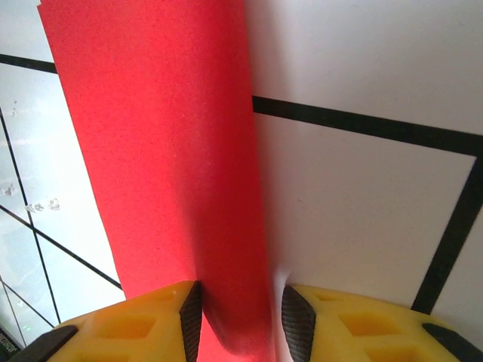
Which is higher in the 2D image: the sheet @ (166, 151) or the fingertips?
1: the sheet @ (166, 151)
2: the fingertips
1

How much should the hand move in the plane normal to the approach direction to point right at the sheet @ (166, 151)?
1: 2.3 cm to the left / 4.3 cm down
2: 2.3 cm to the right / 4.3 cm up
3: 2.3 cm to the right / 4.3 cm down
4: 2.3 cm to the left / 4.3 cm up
4

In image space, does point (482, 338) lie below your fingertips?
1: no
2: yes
2

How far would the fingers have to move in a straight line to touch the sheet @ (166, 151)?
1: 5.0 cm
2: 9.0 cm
1

